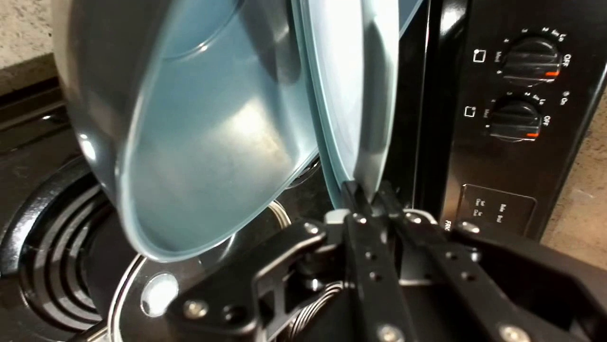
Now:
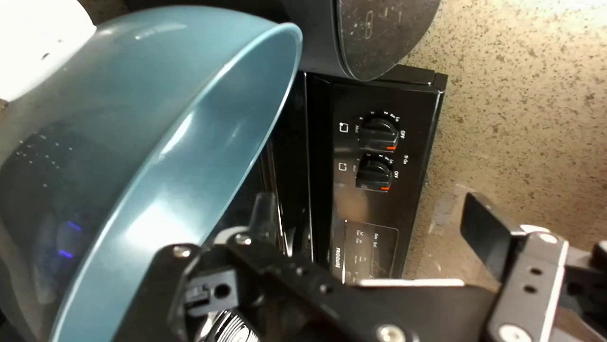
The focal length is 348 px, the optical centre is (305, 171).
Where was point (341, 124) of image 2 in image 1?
[476, 52]
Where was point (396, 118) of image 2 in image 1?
[560, 37]
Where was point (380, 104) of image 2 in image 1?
[538, 17]
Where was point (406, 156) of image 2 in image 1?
[566, 94]
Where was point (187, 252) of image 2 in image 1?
on the gripper
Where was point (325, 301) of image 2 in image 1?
on the gripper
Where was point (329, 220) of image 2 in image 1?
[440, 186]
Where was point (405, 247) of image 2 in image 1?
[542, 225]
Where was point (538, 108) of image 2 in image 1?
out of view
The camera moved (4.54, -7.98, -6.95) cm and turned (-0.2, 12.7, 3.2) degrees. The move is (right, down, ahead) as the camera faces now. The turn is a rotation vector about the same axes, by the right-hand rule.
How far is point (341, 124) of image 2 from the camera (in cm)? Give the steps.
In image 1: (476, 52)
Lens distortion: small
With the camera's turn undone = (476, 52) rotated by (0.2, -12.7, -3.2) degrees = (382, 53)
Shift in y = 53 - 124 = -71 px
Pixels from centre = 53 - 171 = -118 px
Depth = (focal length × move down - pixels from centre × move ahead) / shift = (348 × (-7.98) - (-118) × (-6.95)) / (-71) = (-2777.04 - 820.1) / (-71) = -3597.14 / (-71) = 50.7 cm
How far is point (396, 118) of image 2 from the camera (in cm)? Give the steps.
In image 1: (560, 37)
Lens distortion: small
With the camera's turn undone = (560, 37) rotated by (0.2, -12.7, -3.2) degrees = (450, 41)
Shift in y = 41 - 118 = -77 px
Pixels from centre = 41 - 171 = -130 px
Depth = (focal length × move down - pixels from centre × move ahead) / shift = (348 × (-7.98) - (-130) × (-6.95)) / (-77) = (-2777.04 - 903.5) / (-77) = -3680.54 / (-77) = 47.8 cm
